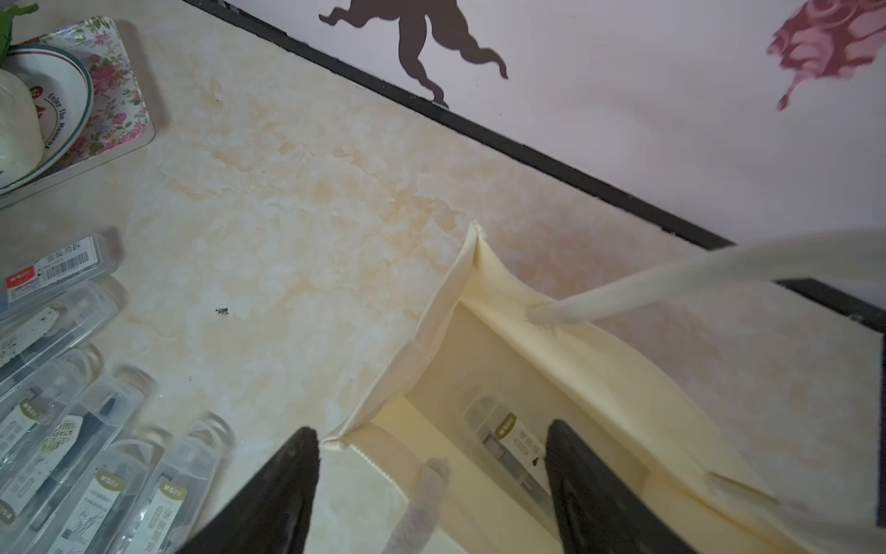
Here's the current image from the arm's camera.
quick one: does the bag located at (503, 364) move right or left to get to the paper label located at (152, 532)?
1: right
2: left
2
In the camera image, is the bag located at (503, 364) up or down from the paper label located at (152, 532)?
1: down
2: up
2
